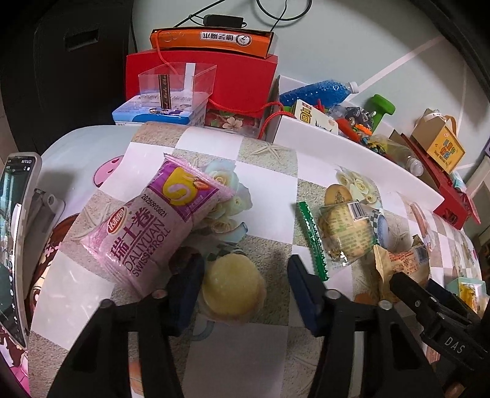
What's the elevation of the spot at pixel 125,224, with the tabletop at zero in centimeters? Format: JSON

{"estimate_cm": 3.6}

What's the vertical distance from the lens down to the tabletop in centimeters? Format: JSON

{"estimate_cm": 12.6}

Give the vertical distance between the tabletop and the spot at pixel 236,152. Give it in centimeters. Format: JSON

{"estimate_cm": 1.7}

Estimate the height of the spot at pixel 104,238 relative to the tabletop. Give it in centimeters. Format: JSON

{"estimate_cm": 3.2}

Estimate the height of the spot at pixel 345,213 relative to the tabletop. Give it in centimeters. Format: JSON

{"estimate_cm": 2.6}

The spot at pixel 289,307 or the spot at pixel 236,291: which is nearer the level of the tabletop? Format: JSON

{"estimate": "spot at pixel 289,307"}

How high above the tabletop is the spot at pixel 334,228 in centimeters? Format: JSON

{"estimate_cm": 2.3}

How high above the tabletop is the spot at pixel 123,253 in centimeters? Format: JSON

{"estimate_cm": 3.1}

